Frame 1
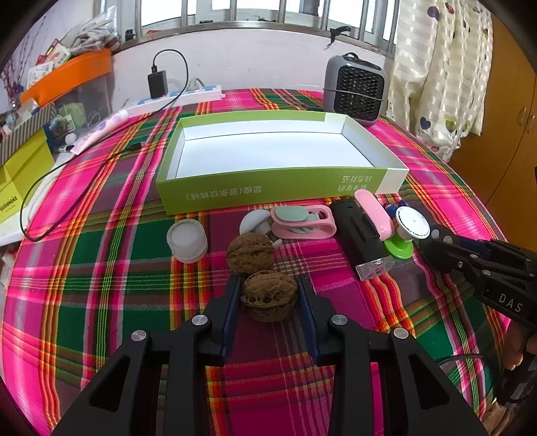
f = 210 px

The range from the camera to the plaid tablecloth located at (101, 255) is 13.1 cm.
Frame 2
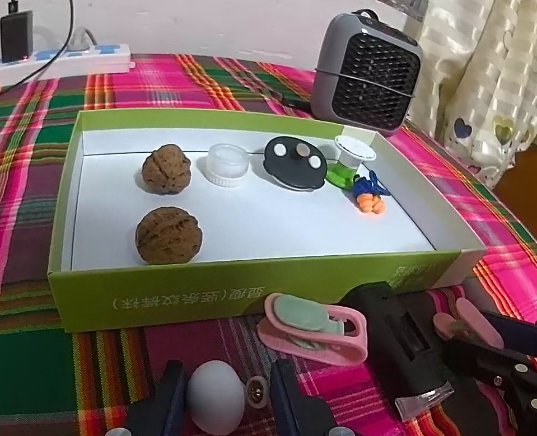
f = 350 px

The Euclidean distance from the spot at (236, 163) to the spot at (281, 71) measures 40.1 cm.
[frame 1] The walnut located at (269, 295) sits 10.0 cm from the camera.
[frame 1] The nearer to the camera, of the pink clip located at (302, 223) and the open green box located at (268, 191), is the pink clip.
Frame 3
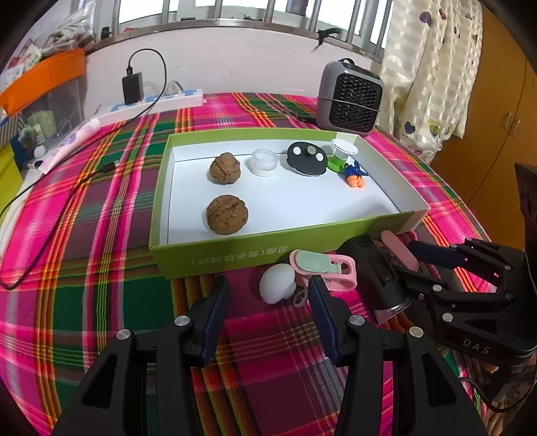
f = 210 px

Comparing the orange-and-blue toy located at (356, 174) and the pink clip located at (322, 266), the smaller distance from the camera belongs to the pink clip.
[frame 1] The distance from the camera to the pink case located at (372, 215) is 14.7 cm.
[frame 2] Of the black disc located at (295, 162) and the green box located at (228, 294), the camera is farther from the black disc.
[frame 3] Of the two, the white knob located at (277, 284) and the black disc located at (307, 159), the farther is the black disc.
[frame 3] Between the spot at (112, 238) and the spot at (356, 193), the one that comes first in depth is the spot at (112, 238).
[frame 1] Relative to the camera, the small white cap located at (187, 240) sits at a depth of 12.9 cm.
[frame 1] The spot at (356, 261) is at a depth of 13.3 cm.
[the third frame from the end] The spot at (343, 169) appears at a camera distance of 16.2 cm.
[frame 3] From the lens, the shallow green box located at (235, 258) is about 12.1 cm away.
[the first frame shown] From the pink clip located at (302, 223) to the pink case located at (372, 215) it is 5.9 cm.
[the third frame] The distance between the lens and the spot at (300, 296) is 12.4 cm.
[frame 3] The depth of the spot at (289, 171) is 21.8 cm.
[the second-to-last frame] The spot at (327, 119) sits 35.9 cm from the camera.
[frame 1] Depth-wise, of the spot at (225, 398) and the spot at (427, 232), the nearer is the spot at (225, 398).
